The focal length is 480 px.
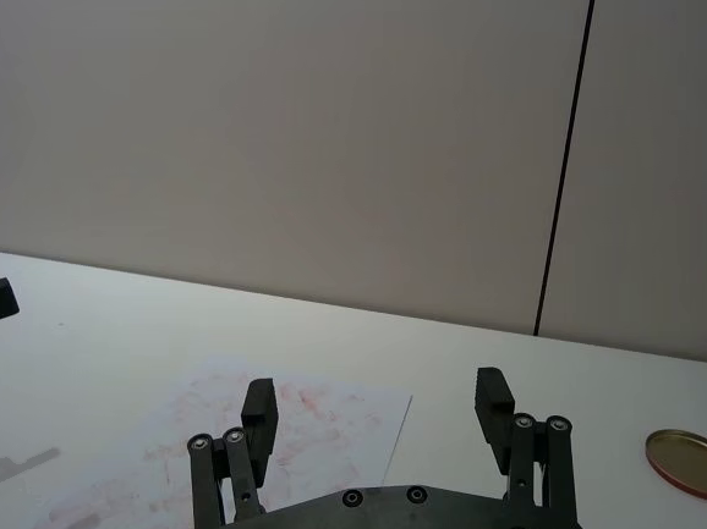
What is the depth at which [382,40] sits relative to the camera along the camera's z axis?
0.461m

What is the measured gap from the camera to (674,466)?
13.84 inches

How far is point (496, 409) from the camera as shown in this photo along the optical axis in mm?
151

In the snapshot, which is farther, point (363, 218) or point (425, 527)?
point (363, 218)

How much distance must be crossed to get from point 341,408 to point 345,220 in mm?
218

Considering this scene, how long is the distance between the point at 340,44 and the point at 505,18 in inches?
6.17

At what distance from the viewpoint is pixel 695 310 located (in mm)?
468

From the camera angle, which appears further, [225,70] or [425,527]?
[225,70]

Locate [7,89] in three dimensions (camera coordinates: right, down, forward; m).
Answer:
(-0.440, -0.223, 0.616)

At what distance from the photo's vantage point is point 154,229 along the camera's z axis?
0.631 meters

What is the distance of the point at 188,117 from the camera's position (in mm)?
555

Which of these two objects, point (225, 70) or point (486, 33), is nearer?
point (486, 33)

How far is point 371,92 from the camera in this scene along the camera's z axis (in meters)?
0.483

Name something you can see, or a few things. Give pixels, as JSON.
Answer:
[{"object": "paper", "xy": [280, 448]}]

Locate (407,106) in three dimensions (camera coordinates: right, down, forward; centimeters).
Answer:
(5.4, -15.7, 47.7)

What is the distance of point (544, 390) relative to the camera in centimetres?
43.7

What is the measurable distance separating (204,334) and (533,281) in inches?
14.05

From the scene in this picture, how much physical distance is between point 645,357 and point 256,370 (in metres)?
0.393
